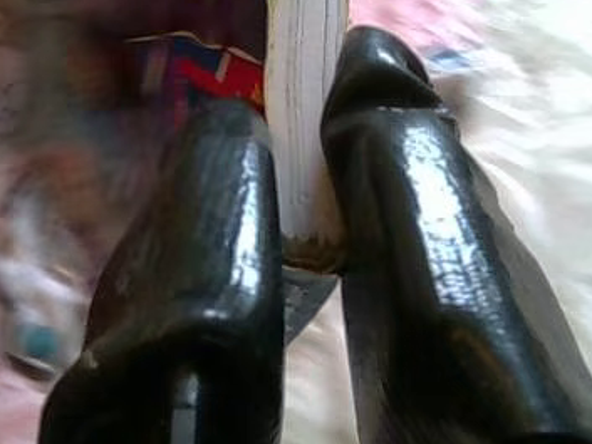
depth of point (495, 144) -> I'd say 628 mm.
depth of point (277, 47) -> I'd say 77 mm.
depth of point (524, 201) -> I'd say 579 mm.
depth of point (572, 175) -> I'd say 595 mm.
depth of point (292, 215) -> I'd say 76 mm.
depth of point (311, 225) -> I'd say 76 mm.
